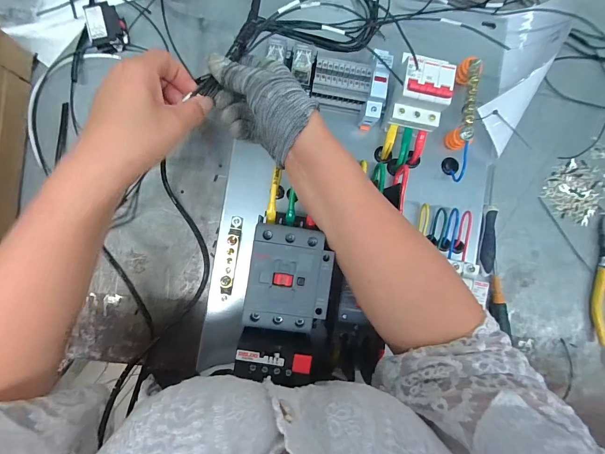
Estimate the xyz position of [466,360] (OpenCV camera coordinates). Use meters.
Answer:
(0.121, 0.098, 0.242)

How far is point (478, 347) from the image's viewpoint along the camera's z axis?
24.9 cm

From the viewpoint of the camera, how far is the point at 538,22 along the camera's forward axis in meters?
0.406

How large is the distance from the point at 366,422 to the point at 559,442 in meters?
0.111

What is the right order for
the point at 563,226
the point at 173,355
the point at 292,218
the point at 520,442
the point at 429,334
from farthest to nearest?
the point at 563,226, the point at 173,355, the point at 292,218, the point at 429,334, the point at 520,442

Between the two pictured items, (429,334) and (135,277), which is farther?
(135,277)

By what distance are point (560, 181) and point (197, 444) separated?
1.718ft

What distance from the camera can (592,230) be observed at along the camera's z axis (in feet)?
1.485

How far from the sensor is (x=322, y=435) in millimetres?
197

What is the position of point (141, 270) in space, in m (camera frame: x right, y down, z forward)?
(-0.199, 0.054, 0.407)

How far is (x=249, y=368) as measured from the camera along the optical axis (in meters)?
0.279

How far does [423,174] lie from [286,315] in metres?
0.257

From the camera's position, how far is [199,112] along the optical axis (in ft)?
0.967

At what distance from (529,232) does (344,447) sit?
15.82 inches

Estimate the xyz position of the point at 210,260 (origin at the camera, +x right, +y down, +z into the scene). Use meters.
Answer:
(-0.115, 0.042, 0.411)

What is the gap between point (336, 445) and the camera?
0.615ft

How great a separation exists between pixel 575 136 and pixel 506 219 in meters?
0.145

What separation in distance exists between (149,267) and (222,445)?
0.933 ft

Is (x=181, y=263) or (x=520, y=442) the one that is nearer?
(x=520, y=442)

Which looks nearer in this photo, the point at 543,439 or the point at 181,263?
the point at 543,439

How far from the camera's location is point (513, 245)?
445mm

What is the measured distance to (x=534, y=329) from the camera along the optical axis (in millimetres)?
443

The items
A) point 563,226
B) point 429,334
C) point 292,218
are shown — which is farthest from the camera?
point 563,226
